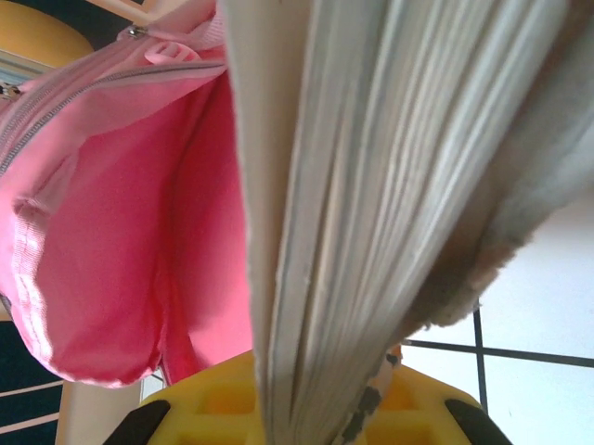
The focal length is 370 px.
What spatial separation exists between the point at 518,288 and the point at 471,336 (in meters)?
0.04

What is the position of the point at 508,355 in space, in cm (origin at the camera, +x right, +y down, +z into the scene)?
(11.3, 6.9, 19.4)

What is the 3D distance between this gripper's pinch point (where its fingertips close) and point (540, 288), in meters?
0.15

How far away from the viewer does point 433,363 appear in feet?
0.74

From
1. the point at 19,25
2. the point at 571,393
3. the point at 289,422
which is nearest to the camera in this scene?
the point at 289,422

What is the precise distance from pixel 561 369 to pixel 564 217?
0.243 ft

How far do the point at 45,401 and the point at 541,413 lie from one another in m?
0.74

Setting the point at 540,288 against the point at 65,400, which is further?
the point at 65,400

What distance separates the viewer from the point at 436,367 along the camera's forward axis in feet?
0.74

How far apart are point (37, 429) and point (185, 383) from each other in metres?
0.75

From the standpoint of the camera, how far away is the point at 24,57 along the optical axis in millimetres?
646

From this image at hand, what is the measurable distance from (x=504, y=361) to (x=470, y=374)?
2.2 cm

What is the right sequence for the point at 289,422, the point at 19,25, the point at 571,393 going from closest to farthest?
the point at 289,422 < the point at 571,393 < the point at 19,25

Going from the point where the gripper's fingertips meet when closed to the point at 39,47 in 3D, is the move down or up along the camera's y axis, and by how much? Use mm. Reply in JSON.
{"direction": "up", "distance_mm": 340}

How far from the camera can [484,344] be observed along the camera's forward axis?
20.4 centimetres

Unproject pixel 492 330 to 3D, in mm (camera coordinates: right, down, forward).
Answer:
(108, 58, 202)

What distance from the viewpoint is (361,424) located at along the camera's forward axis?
2.25 inches

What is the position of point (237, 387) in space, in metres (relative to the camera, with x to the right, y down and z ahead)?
(-0.011, 0.031, 0.069)

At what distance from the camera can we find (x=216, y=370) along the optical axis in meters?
0.07

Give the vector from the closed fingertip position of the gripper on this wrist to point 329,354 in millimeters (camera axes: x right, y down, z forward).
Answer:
(3, -13, -33)

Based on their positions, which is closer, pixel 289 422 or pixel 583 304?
pixel 289 422

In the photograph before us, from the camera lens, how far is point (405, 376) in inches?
2.80

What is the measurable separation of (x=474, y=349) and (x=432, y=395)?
0.555ft

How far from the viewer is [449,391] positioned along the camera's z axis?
0.215ft

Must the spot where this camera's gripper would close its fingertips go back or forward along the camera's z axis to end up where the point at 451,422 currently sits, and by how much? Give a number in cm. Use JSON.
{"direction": "back", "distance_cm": 3.7}

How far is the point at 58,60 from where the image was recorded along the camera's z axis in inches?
25.68
